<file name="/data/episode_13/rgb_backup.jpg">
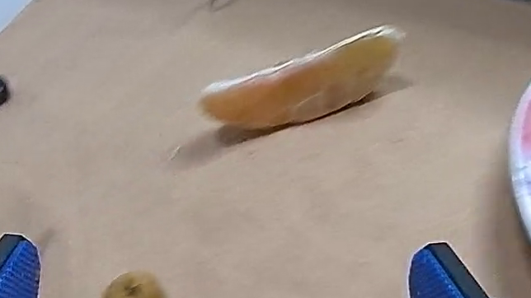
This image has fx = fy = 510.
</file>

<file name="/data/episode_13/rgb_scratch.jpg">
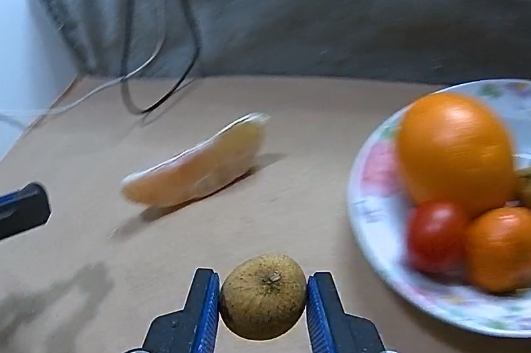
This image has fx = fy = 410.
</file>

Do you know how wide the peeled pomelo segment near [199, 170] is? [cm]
3.6
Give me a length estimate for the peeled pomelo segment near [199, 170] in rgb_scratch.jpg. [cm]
10.2
